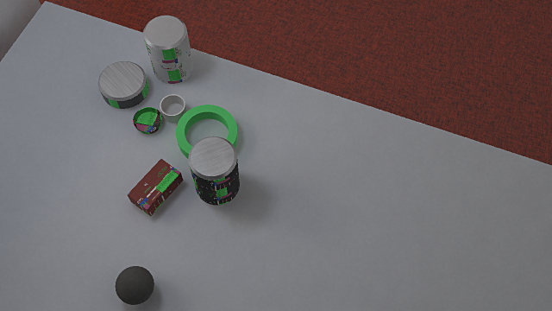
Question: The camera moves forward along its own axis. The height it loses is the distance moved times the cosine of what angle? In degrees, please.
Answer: 27 degrees

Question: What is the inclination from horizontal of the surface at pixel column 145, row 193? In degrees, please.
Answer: 0 degrees

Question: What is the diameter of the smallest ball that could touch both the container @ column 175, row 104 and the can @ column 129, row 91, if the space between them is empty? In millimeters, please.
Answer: 39 millimeters

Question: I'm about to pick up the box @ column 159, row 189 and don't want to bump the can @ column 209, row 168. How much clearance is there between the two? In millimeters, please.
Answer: 22 millimeters

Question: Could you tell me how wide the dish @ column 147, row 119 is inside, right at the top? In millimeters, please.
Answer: 49 millimeters

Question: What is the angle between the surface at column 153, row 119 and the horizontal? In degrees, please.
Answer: 0 degrees

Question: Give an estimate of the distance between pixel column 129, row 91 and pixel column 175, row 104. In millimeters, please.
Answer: 83 millimeters

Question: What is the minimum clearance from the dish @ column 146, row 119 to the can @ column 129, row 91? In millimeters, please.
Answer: 17 millimeters

